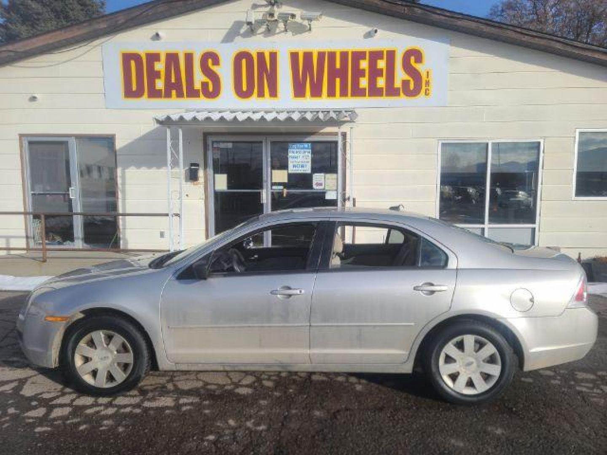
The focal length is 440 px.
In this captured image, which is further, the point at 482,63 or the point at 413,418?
the point at 482,63

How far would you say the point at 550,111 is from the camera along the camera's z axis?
319 inches

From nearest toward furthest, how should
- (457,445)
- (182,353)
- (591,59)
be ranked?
1. (457,445)
2. (182,353)
3. (591,59)

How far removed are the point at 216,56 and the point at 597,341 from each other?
7366 millimetres

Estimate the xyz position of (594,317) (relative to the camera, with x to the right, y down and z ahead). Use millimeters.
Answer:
(2225, 689, 3398)

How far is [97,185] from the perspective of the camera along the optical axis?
8.71 metres

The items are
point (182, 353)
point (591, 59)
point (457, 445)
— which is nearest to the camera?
point (457, 445)

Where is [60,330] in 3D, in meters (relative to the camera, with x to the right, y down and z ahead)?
(-1.89, 0.80, 3.46)

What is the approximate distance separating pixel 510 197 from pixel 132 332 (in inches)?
288

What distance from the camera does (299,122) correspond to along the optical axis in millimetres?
7562

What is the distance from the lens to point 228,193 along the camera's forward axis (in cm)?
859

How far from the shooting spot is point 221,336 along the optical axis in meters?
3.45

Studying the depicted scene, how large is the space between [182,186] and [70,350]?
16.4ft

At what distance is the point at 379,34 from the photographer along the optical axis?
8109 millimetres

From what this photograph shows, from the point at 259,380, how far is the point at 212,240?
4.15 ft

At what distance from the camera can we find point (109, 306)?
3414 mm

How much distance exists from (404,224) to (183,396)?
224cm

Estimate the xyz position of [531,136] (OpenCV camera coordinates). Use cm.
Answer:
(419, -167, 817)

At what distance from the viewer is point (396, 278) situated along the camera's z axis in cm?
340

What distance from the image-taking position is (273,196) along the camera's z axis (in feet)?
27.9

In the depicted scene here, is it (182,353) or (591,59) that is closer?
(182,353)

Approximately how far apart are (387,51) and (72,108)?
605 cm

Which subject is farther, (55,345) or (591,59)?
(591,59)
